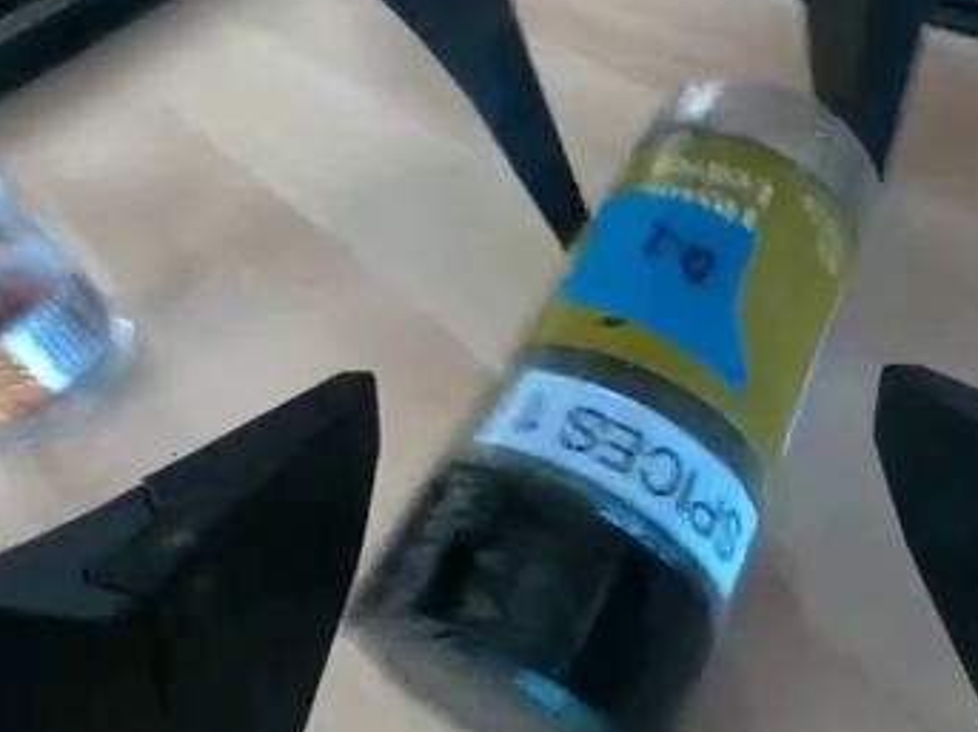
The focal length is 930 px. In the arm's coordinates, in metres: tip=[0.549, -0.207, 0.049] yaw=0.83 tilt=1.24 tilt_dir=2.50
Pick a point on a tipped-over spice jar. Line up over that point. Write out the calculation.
Tipped-over spice jar: at (634, 380)
Where the gripper would land: (645, 440)
Gap right in the image ≈ 0.000 m
Gap up in the image ≈ 0.009 m
Image right, in the arm's axes = (cos(yaw), sin(yaw)) = (cos(0.83), sin(0.83)) = (0.675, 0.738)
Image up, in the arm's axes = (-sin(yaw), cos(yaw)) = (-0.738, 0.675)
Move = gap right · image right + gap up · image up = 0.000 · (0.675, 0.738) + 0.009 · (-0.738, 0.675) = (-0.007, 0.006) m
New position = tip + move = (0.549, -0.207) + (-0.007, 0.006) = (0.542, -0.201) m
Distance to move = √((-0.007)² + 0.006²) = 0.009 m
Lined up before the move (within 0.02 m)? 0.009 < 0.02, so yes
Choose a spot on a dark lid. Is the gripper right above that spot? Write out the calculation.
Dark lid: at (528, 599)
Where the gripper would land: (645, 440)
Gap right in the image ≈ -0.016 m
Gap up in the image ≈ -0.017 m
Image right, in the arm's axes = (cos(yaw), sin(yaw)) = (cos(0.83), sin(0.83)) = (0.675, 0.738)
Image up, in the arm's axes = (-sin(yaw), cos(yaw)) = (-0.738, 0.675)
Move = gap right · image right + gap up · image up = -0.016 · (0.675, 0.738) + (-0.017) · (-0.738, 0.675) = (0.002, -0.023) m
New position = tip + move = (0.549, -0.207) + (0.002, -0.023) = (0.551, -0.230) m
Distance to move = √(0.002² + (-0.023)²) = 0.023 m
Lined up (within 0.02 m)? 0.023 ≥ 0.02, so no
